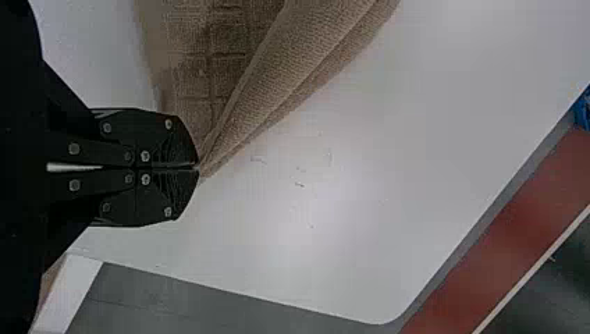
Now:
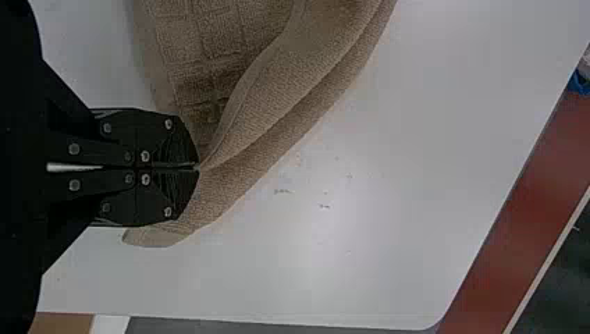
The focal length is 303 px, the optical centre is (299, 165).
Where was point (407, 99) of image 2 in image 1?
[402, 90]
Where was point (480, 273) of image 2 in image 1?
[453, 284]
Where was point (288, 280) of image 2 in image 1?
[252, 251]
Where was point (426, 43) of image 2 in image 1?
[432, 35]
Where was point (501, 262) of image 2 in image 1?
[475, 277]
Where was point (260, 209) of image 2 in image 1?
[234, 175]
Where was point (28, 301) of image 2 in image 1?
on the gripper
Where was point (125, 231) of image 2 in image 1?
hidden
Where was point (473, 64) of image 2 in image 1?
[478, 67]
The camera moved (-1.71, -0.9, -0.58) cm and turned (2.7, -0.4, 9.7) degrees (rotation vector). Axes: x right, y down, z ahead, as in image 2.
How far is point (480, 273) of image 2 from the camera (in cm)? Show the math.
In image 1: (453, 284)
Lens distortion: small
Corrected for the turn = (453, 284) rotated by (-2.7, 0.4, -9.7) degrees = (478, 273)
Parallax in x = 478 - 480 = -2 px, too small to triangulate
Estimated depth ~ 195.8 cm
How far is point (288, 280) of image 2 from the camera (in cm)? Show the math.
In image 1: (252, 251)
Lens distortion: small
Corrected for the turn = (252, 251) rotated by (-2.7, 0.4, -9.7) degrees = (270, 273)
Parallax in x = 270 - 288 = -18 px
Pixels from centre = 270 - 299 = -29 px
Depth = (focal length * move right - pixels from centre * move ahead) / parallax = (303 * (-1.71) - (-29) * (-0.58)) / (-18) = (-518.13 - 16.82) / (-18) = -534.95 / (-18) = 29.7 cm
